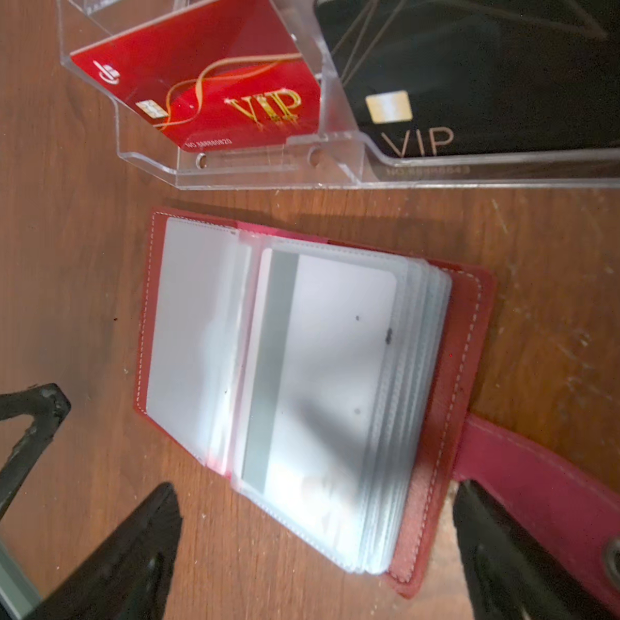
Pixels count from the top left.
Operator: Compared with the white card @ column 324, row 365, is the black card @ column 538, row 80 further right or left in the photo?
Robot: Right.
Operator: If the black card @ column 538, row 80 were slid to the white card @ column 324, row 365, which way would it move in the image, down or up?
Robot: Down.
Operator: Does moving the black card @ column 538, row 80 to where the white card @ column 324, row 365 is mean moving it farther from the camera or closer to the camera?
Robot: Farther.
